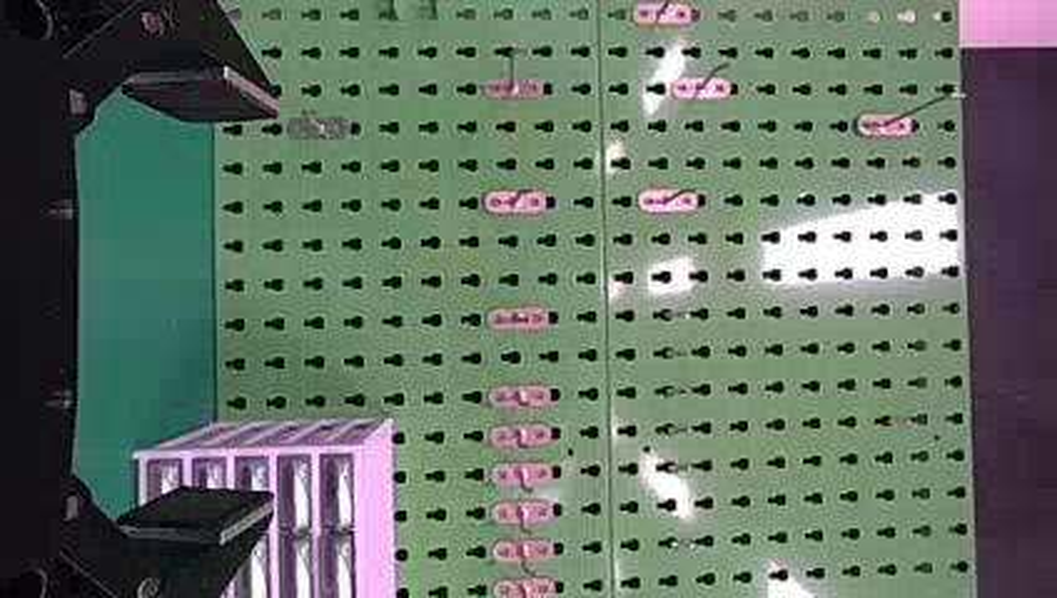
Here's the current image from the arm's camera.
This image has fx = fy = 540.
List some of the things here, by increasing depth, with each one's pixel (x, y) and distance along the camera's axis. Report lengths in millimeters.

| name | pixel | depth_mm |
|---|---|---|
| pink pegboard hook | [527, 549] | 682 |
| pink pegboard hook | [529, 512] | 683 |
| pink pegboard hook | [527, 434] | 684 |
| pink pegboard hook | [502, 203] | 685 |
| pink pegboard hook | [504, 474] | 685 |
| pink pegboard hook | [522, 317] | 686 |
| pink pegboard hook | [502, 397] | 687 |
| pink pegboard hook | [494, 88] | 691 |
| green pegboard | [634, 310] | 692 |
| pink pegboard hook | [651, 200] | 695 |
| pink pegboard hook | [686, 88] | 701 |
| pink pegboard hook | [868, 125] | 709 |

